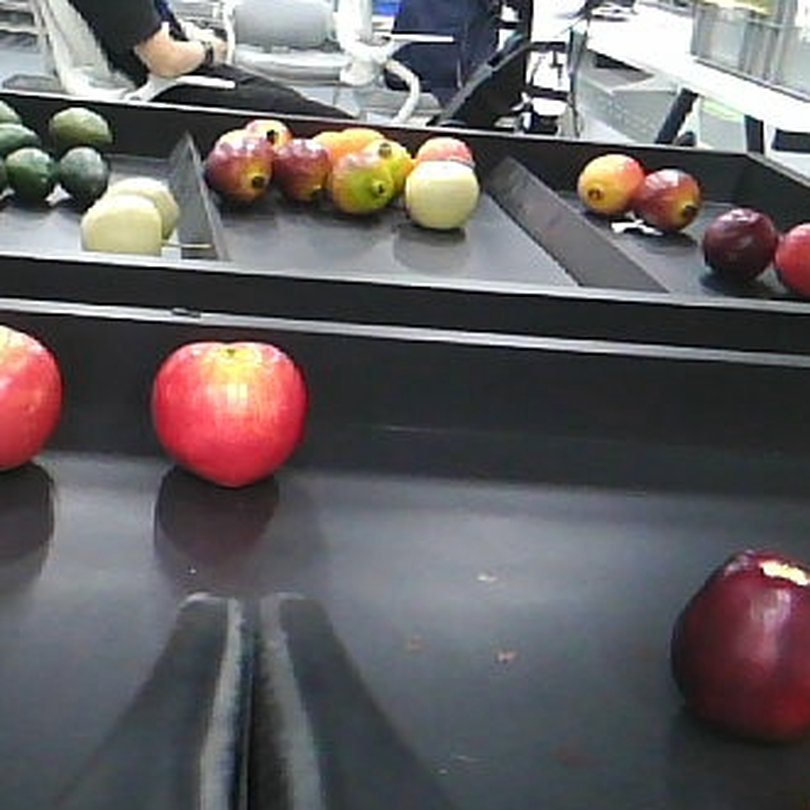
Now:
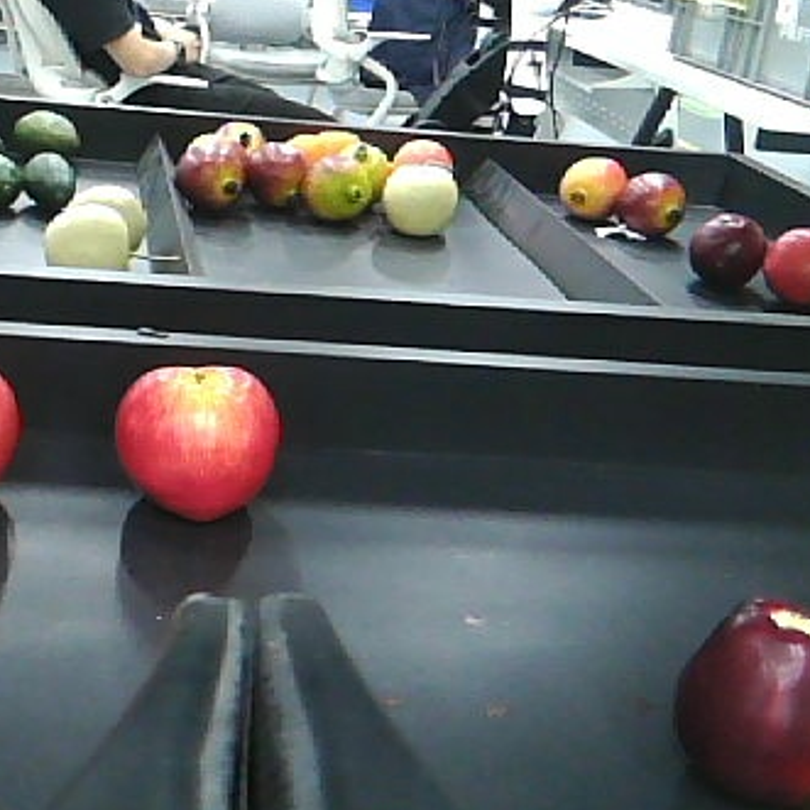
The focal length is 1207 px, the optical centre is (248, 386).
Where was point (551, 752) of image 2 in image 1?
[556, 692]
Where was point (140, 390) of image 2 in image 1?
[175, 363]
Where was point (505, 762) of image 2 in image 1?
[513, 700]
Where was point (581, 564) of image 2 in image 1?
[589, 530]
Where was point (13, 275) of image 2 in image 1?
[53, 259]
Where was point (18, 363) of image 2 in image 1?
[60, 338]
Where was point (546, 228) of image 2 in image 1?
[564, 223]
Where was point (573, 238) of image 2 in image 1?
[590, 232]
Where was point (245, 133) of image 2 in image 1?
[272, 130]
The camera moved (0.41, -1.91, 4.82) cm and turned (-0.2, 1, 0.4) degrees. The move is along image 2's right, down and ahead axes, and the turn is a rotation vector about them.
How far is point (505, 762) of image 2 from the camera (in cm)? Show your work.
Match in image 1: (513, 700)
Lens distortion: small
Without the rotation = (513, 700) rotated by (0.2, -1, -0.4) degrees = (493, 693)
Shift in y = 693 - 762 = -69 px
Pixels from centre = 693 - 386 = 307 px
Depth = (focal length × move down - pixels from centre × move ahead) / shift = (1207 × (-1.91) - 307 × 4.82) / (-69) = (-2305.37 - 1479.74) / (-69) = -3785.11 / (-69) = 54.9 cm
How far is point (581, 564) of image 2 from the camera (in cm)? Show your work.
Match in image 1: (589, 530)
Lens distortion: small
Without the rotation = (589, 530) rotated by (0.2, -1, -0.4) degrees = (567, 523)
Shift in y = 523 - 564 = -41 px
Pixels from centre = 523 - 386 = 137 px
Depth = (focal length × move down - pixels from centre × move ahead) / shift = (1207 × (-1.91) - 137 × 4.82) / (-41) = (-2305.37 - 660.34) / (-41) = -2965.71 / (-41) = 72.3 cm
